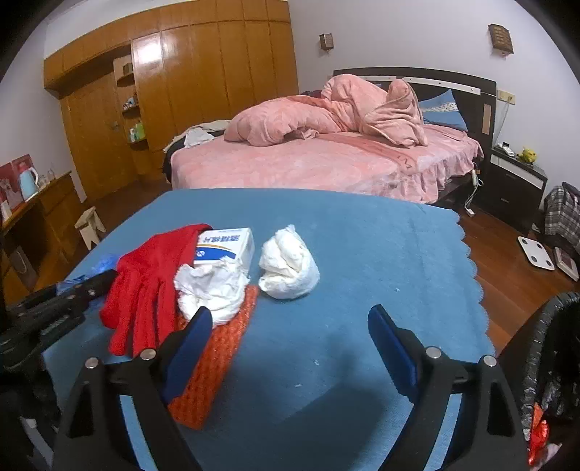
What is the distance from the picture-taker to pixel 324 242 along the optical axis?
0.817 feet

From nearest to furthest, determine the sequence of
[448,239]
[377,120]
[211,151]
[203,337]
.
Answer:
[203,337]
[448,239]
[377,120]
[211,151]

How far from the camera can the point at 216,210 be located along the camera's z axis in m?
0.342

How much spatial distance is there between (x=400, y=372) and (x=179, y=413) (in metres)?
0.137

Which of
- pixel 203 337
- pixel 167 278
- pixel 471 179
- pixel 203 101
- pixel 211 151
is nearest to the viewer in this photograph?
pixel 203 337

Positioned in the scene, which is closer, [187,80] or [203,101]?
[187,80]

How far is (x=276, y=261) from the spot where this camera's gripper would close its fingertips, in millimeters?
52

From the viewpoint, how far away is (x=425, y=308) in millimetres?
165

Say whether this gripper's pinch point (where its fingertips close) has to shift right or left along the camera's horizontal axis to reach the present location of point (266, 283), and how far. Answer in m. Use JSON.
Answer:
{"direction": "left", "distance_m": 0.020}

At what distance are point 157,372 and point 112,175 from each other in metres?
3.651

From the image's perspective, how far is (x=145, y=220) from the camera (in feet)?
1.191

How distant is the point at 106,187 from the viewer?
2408 mm

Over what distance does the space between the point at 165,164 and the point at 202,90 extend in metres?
1.638

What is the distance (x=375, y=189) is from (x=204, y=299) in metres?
0.609

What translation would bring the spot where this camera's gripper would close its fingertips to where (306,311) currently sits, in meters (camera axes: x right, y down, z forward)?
(0.012, 0.017, 0.050)

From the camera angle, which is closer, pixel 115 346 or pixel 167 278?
pixel 115 346

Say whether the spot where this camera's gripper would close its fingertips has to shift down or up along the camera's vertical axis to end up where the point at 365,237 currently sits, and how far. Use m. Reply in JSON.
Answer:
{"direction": "up", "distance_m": 0.047}

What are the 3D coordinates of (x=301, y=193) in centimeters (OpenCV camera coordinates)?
(1.7, -8.7, 35.1)

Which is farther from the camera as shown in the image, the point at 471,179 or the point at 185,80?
the point at 185,80

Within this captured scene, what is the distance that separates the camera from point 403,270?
0.666 ft

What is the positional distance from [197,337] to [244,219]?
232mm

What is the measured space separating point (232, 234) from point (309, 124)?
0.895m

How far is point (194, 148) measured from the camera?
116.8 centimetres

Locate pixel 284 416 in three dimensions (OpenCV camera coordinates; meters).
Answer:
(-0.004, 0.109, 0.112)

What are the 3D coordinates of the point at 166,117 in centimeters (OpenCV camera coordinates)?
(-156.4, -162.9, 213.5)

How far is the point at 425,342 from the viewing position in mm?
140

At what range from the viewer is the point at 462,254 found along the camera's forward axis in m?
0.213
